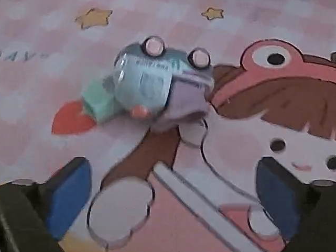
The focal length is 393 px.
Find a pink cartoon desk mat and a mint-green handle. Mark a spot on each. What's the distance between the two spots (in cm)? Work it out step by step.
Pink cartoon desk mat: at (290, 36), depth: about 32.0 cm
Mint-green handle: at (98, 102), depth: about 25.6 cm
Difference across the image: about 15.7 cm
Depth difference = 32.0 - 25.6 = 6.4 cm
Total distance = sqrt(difference across the image^2 + depth difference^2) = sqrt(15.7^2 + 6.4^2) = 17.0 cm
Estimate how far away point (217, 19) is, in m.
0.348
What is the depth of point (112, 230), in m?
0.204
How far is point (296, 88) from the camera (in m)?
0.274
